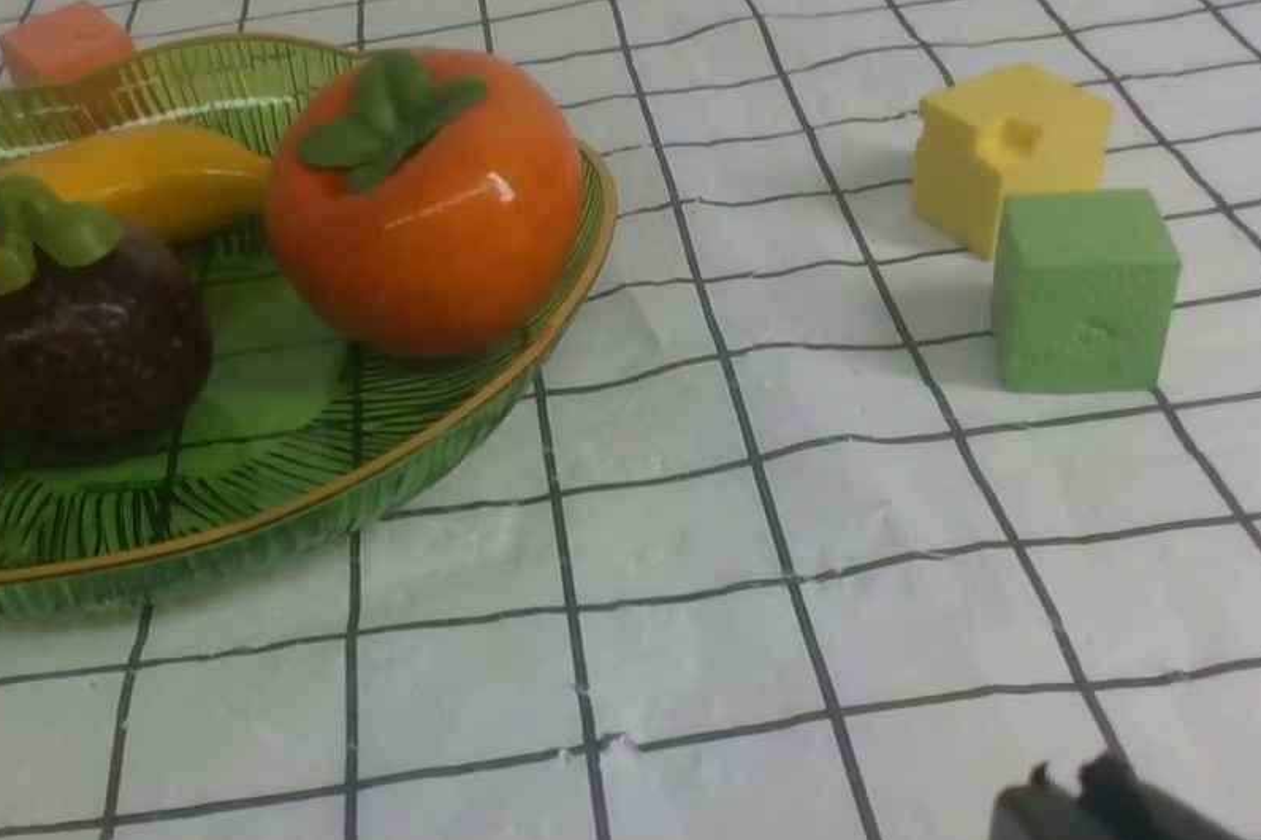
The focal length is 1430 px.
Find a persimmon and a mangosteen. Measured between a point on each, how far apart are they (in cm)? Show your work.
Persimmon: at (426, 171), depth ≈ 33.3 cm
Mangosteen: at (75, 333), depth ≈ 32.9 cm
Gap in the image plane ≈ 8.9 cm
Depth gap = 33.3 − 32.9 = 0.4 cm
Total distance = √(gap in the image plane² + depth gap²) = √(8.9² + 0.4²) = 8.9 cm
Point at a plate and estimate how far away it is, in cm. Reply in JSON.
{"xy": [328, 428], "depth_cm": 36.5}
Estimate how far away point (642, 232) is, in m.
0.413
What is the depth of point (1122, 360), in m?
0.332
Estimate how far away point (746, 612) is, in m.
0.300
